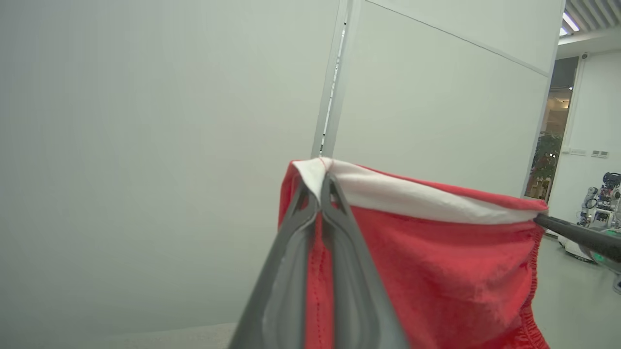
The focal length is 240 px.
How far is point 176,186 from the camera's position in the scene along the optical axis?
2.078 feet

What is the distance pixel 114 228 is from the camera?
1.932 feet

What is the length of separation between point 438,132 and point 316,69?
0.548 m

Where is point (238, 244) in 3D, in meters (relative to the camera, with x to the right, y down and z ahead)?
(-0.220, 0.237, 0.724)

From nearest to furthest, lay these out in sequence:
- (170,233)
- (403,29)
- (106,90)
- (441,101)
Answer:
(106,90), (170,233), (403,29), (441,101)

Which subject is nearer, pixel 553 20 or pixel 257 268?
pixel 257 268

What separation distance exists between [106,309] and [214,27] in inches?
31.70

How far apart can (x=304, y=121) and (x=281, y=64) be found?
0.179 metres

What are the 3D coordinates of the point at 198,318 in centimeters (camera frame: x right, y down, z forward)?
(-34.2, 46.4, 70.5)

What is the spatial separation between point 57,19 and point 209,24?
1.056 feet

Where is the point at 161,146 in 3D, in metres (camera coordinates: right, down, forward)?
(-0.385, -0.054, 0.605)

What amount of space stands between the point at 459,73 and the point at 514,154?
0.430 m

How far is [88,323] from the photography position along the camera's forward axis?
589 mm

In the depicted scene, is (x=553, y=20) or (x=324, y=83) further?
(x=553, y=20)

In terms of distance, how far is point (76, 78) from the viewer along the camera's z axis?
1.682 feet

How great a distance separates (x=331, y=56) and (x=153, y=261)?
0.793m

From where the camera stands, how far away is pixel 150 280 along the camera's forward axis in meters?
0.640

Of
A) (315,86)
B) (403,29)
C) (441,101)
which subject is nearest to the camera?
(315,86)

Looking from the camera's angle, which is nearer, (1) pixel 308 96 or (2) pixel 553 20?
(1) pixel 308 96

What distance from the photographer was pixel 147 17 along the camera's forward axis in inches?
21.52

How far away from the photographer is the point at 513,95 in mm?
928

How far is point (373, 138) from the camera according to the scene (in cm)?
84.2

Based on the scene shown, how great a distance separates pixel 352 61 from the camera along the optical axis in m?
0.769
